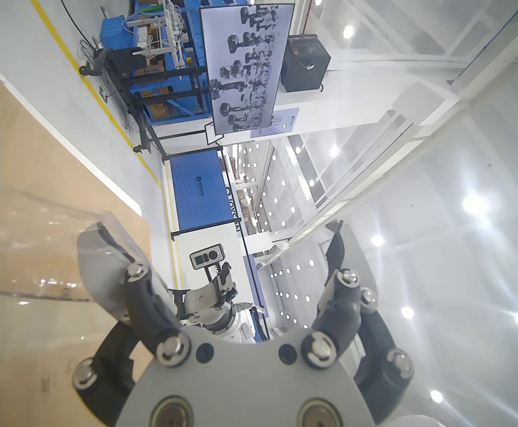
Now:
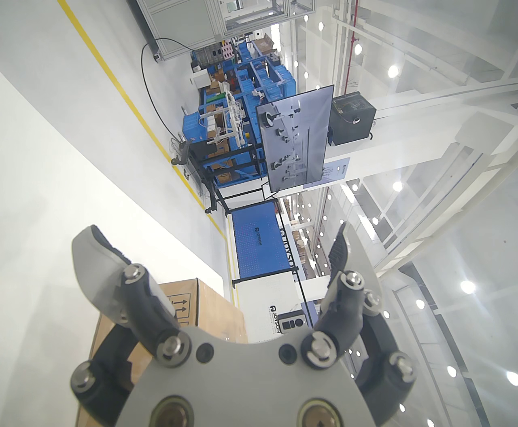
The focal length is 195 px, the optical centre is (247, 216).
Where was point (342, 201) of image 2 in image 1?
[286, 162]
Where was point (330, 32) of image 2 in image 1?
out of view
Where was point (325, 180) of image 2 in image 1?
[273, 130]
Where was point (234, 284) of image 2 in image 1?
[174, 237]
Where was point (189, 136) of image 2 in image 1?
[109, 44]
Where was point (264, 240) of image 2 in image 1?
[206, 190]
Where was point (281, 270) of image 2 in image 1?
[223, 221]
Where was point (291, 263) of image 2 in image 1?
[233, 214]
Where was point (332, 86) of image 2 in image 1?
[293, 5]
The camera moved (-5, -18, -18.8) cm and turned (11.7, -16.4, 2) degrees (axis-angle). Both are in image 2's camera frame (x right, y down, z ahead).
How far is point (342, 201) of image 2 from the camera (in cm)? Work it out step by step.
In image 1: (286, 162)
Lens distortion: small
Corrected for the turn = (286, 162) rotated by (-11.7, 16.4, -2) degrees = (345, 198)
Disparity in x = 345 - 342 = 3 px, too small to triangulate
Estimated depth: about 577.0 cm
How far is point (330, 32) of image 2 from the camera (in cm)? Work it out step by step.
In image 1: out of view, so can't triangulate
Estimated depth: about 418.0 cm
